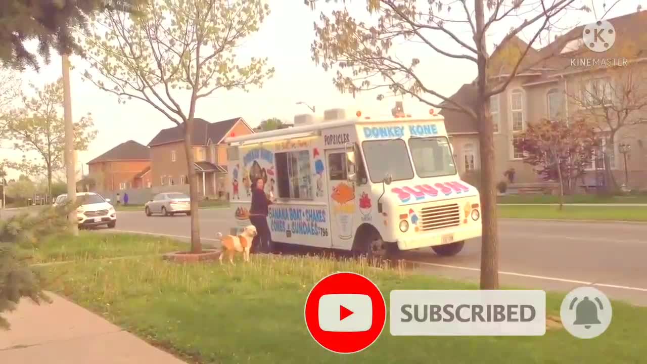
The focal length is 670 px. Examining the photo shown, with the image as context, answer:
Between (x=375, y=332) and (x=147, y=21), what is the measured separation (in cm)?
984

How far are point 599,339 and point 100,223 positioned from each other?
2616 centimetres

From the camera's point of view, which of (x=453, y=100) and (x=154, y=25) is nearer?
(x=453, y=100)

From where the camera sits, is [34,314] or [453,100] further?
[34,314]

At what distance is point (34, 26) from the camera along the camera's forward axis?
4.18 m

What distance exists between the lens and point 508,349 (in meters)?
5.29

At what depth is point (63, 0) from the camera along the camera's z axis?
4.11 metres

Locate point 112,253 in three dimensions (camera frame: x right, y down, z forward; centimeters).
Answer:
(-454, 153, 1445)

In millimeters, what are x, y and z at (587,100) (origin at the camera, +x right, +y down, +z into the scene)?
(10430, -3224, 26531)

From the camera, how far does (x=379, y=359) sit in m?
5.34

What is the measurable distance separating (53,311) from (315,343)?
4.42 meters

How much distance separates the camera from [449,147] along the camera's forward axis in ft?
41.9

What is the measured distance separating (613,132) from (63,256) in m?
21.0

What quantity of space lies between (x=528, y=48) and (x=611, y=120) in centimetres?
2539

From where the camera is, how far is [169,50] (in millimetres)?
13312

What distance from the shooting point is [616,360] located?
16.5 feet

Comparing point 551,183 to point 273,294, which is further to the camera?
point 551,183

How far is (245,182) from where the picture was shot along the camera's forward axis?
1545cm

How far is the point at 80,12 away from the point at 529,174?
35.7 metres

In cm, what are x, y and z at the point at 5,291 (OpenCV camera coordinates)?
(-173, 60, 367)

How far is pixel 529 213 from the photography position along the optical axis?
24859 mm

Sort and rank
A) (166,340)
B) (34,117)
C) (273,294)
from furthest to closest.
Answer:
(34,117) → (273,294) → (166,340)

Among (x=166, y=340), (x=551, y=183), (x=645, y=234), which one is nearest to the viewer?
(x=166, y=340)
